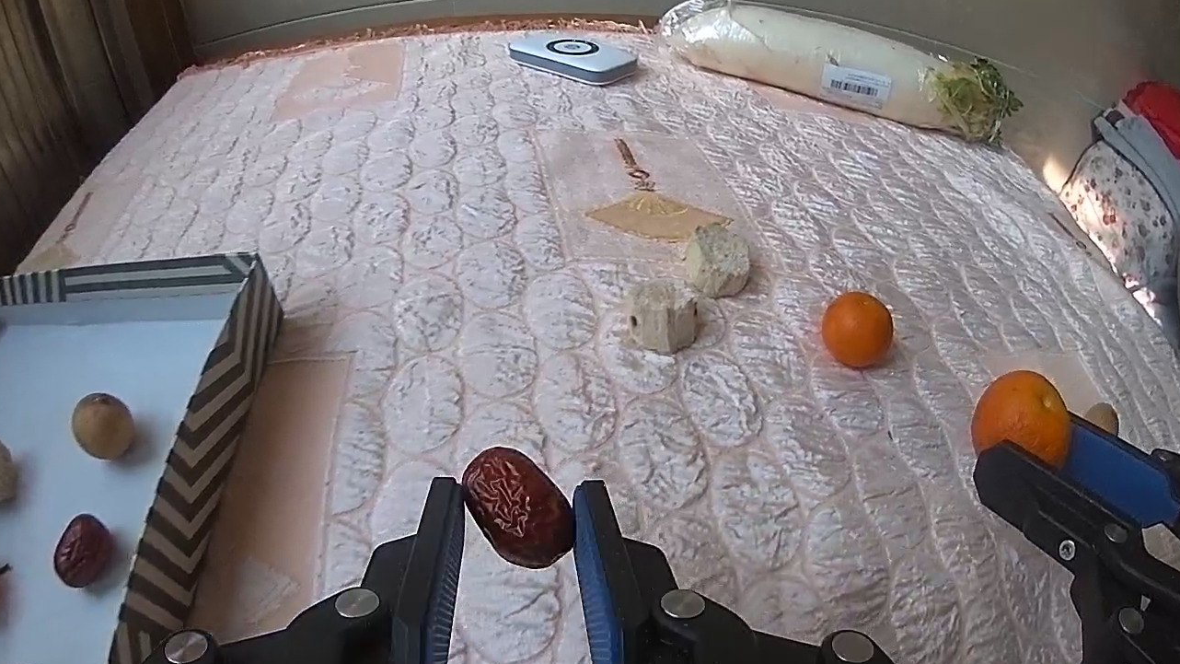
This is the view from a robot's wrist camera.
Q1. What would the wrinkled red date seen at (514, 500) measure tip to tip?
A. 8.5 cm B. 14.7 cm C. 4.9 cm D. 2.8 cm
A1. D

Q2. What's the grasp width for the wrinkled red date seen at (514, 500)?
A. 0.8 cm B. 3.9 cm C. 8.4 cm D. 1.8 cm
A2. D

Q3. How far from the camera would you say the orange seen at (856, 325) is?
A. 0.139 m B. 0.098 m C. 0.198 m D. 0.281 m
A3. C

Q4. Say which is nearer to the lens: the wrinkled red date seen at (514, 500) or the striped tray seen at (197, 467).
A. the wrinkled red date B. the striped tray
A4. A

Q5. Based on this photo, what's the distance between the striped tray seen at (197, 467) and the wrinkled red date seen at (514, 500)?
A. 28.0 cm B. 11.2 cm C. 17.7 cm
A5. B

